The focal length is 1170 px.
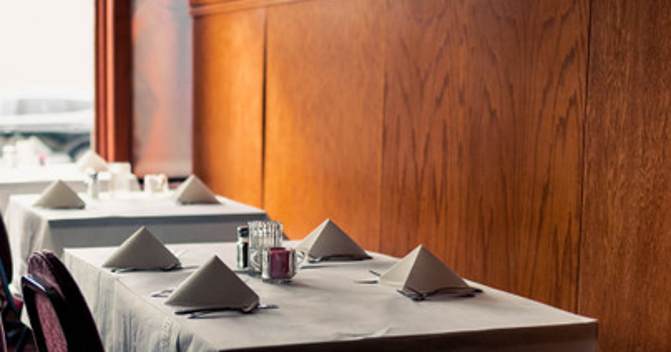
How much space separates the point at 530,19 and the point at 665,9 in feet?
1.90

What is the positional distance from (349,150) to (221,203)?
0.57m

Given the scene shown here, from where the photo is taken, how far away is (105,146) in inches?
266

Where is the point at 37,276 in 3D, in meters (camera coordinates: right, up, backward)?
(-0.61, -0.20, -2.34)

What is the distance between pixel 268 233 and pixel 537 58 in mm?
1118

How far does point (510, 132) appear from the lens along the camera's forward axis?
3.84 metres

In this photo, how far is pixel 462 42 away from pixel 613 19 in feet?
2.47

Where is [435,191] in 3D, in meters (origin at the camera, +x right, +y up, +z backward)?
(0.36, -0.06, -4.25)

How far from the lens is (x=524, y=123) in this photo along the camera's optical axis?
3779 mm

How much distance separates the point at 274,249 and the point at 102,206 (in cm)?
184

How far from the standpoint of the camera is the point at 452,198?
4.15 m

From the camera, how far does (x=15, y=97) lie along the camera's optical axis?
21.7 ft

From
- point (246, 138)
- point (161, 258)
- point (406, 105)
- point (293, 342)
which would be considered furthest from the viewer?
point (246, 138)

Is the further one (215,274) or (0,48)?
(0,48)

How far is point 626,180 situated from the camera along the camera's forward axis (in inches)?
133

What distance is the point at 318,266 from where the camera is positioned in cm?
327

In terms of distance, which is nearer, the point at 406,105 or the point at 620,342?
the point at 620,342

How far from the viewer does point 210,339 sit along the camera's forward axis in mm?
2284

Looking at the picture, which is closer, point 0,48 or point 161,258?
point 161,258

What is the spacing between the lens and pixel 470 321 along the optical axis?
8.26ft

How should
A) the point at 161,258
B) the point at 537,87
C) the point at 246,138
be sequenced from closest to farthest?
the point at 161,258 < the point at 537,87 < the point at 246,138

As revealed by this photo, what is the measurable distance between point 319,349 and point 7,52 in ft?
15.7

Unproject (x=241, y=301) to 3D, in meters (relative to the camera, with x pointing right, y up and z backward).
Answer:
(-0.21, -0.28, -2.57)
